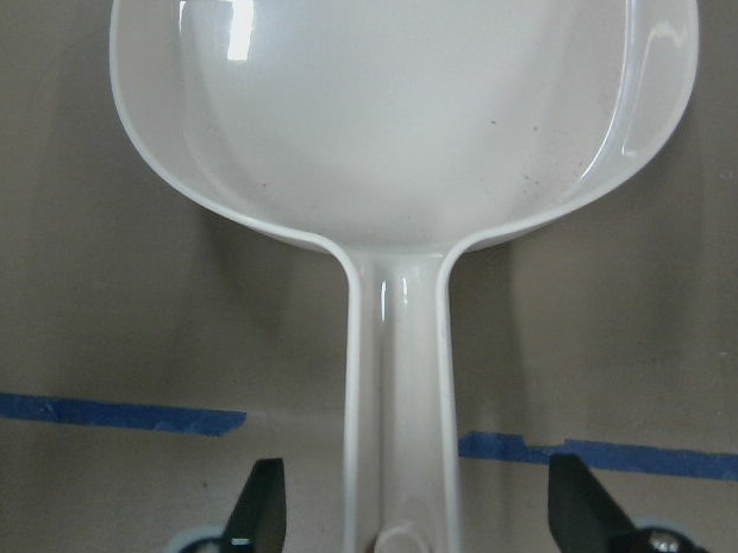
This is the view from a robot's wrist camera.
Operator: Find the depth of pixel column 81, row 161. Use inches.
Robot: 9.9 in
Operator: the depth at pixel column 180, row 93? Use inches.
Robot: 9.7 in
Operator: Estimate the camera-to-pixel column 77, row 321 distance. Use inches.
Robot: 9.3 in
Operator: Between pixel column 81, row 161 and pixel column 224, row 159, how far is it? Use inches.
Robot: 2.7 in
